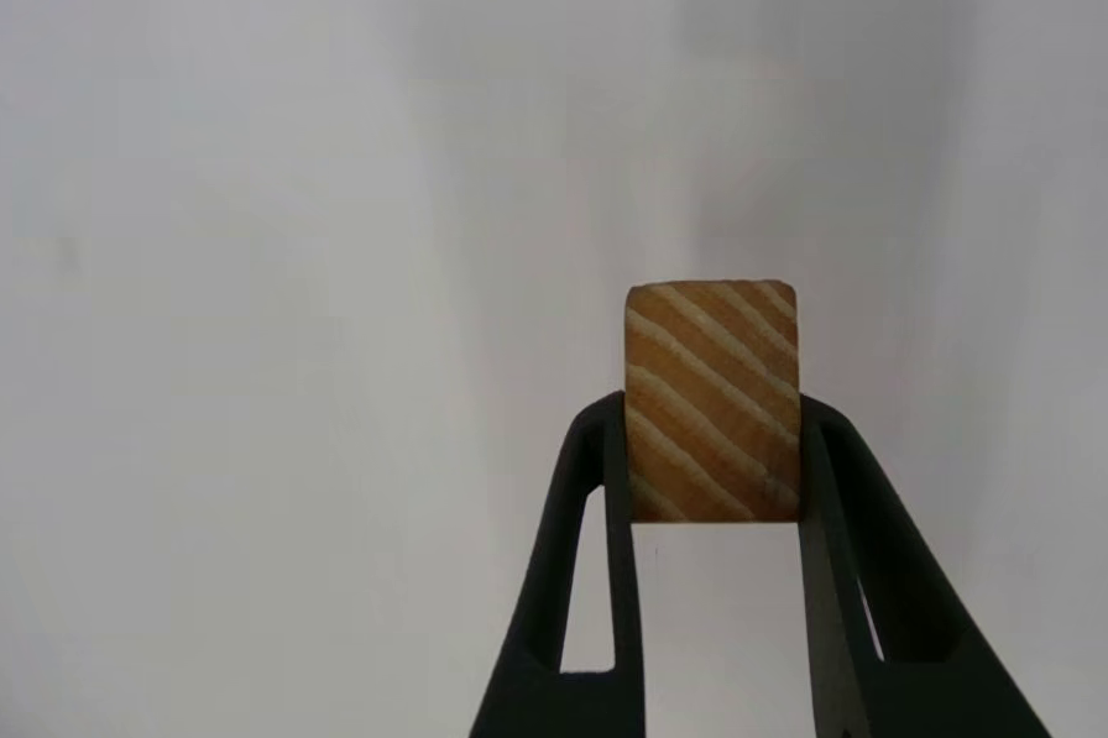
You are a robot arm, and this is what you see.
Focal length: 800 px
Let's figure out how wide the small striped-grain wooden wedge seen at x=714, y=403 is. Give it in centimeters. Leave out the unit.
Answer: 2.5
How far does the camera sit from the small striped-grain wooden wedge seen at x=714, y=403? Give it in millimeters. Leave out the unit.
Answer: 116
